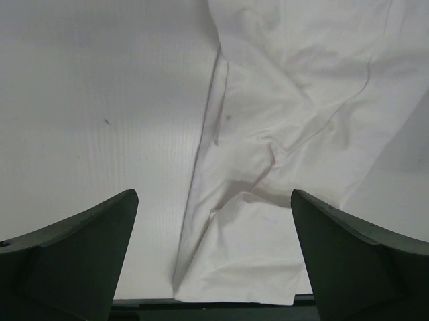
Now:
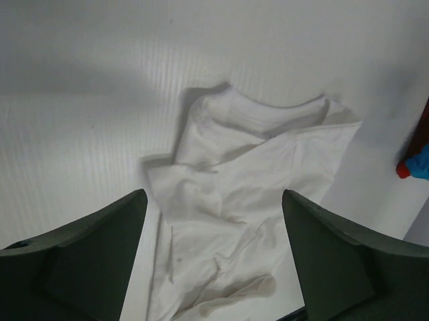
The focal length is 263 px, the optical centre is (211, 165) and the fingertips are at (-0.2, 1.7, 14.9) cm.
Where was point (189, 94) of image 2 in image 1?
out of view
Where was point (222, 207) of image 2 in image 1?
[287, 64]
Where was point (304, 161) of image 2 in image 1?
[405, 22]
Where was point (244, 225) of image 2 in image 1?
[311, 103]
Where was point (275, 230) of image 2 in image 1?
[351, 121]
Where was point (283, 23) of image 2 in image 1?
out of view
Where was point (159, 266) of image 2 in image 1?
[207, 128]
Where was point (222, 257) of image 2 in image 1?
[280, 145]
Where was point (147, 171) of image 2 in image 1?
out of view
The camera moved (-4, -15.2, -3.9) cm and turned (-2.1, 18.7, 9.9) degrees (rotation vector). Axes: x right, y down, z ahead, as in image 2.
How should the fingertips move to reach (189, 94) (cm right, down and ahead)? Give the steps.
Match in image 1: out of view, so can't triangulate
Estimated depth ~ 22.3 cm
Right of the camera = (x - centre x) * depth / focal length = (189 - 211) * 22.3 / 263 = -1.9 cm
Down from the camera = (y - centre y) * depth / focal length = (94 - 165) * 22.3 / 263 = -6.0 cm
From the fingertips = (right, down, depth) - fingertips = (-1.9, -6.0, 22.3) - (-0.2, 1.7, 14.9) = (-1.7, -7.7, 7.4) cm
Between the fingers? no
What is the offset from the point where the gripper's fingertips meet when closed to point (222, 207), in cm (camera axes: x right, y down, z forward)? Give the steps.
Match in image 1: (287, 64)
Lens distortion: small
Corrected for the turn = (287, 64) rotated by (2.1, -18.7, -9.9) degrees = (181, 52)
Parallax in y = 52 - 207 = -155 px
Pixels from centre = 52 - 165 = -113 px
Depth = (focal length * move down - pixels from centre * move ahead) / parallax = (263 * (-15.2) - (-113) * (-3.9)) / (-155) = (-3997.6 - 440.7) / (-155) = -4438.3 / (-155) = 28.6 cm
Right of the camera = (x - centre x) * depth / focal length = (222 - 211) * 28.6 / 263 = 1.2 cm
Down from the camera = (y - centre y) * depth / focal length = (207 - 165) * 28.6 / 263 = 4.6 cm
From the fingertips = (right, down, depth) - fingertips = (1.2, 4.6, 28.6) - (-0.2, 1.7, 14.9) = (1.4, 2.9, 13.7) cm
Between the fingers? no
